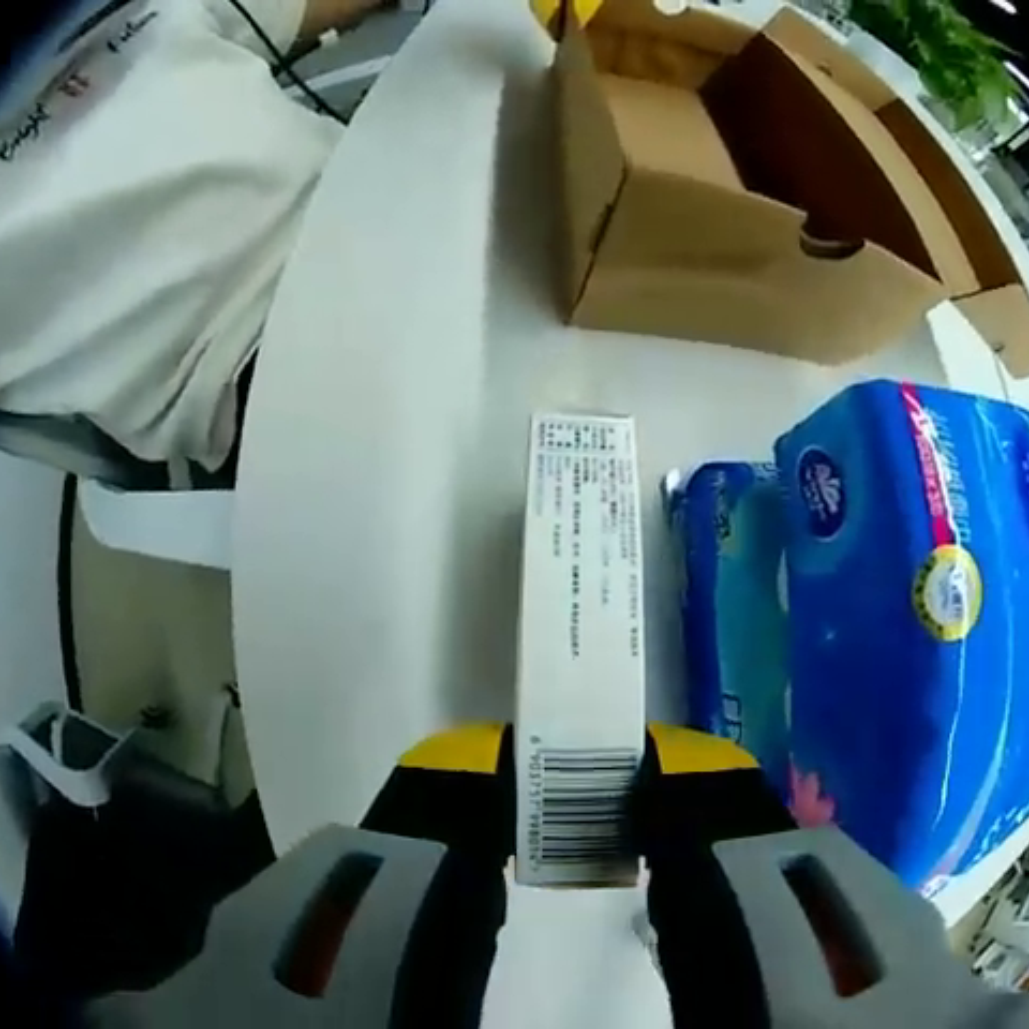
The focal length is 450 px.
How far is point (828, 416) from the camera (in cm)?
9.0
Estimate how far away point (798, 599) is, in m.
0.107
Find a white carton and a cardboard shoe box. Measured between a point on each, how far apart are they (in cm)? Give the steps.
White carton: at (579, 674), depth ≈ 9.0 cm
Cardboard shoe box: at (755, 202), depth ≈ 10.2 cm
Offset in the image plane ≈ 14.0 cm
Depth offset = 10.2 − 9.0 = 1.2 cm
Straight-line distance = √(offset in the image plane² + depth offset²) = √(14.0² + 1.2²) = 14.1 cm
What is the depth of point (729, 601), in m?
0.138
